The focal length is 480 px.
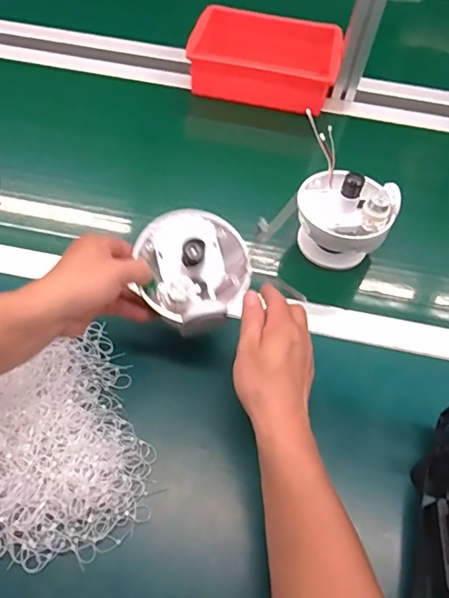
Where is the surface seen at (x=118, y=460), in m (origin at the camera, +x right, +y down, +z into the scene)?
(-0.101, 0.154, 0.454)

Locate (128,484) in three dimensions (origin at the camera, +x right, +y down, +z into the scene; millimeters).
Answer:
(-91, 176, 450)

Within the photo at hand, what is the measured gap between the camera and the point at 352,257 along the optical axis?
63.0cm

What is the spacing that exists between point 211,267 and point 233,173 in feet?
1.489

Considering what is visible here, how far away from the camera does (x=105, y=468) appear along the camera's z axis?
44.4 cm

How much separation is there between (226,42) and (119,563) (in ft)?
2.684

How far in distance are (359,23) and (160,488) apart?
27.87 inches

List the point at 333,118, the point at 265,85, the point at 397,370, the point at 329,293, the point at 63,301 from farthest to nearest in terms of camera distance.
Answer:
the point at 333,118 → the point at 265,85 → the point at 329,293 → the point at 397,370 → the point at 63,301

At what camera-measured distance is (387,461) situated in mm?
485

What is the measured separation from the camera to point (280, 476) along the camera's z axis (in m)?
0.365

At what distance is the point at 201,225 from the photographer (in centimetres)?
49.7

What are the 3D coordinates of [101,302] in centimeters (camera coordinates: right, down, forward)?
(-11.1, 0.3, 42.7)

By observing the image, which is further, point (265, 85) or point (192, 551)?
point (265, 85)

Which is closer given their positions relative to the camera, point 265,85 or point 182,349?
point 182,349

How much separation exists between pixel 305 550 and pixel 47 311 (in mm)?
271

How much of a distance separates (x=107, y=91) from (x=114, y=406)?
67.8 centimetres

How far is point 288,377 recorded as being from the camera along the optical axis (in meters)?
0.396

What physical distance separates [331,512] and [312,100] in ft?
2.084

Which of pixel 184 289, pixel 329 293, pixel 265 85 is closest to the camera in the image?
pixel 184 289

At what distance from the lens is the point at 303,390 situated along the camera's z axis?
404 mm

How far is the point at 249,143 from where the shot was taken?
864mm

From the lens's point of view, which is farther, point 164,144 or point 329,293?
point 164,144

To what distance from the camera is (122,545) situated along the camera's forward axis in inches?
16.77
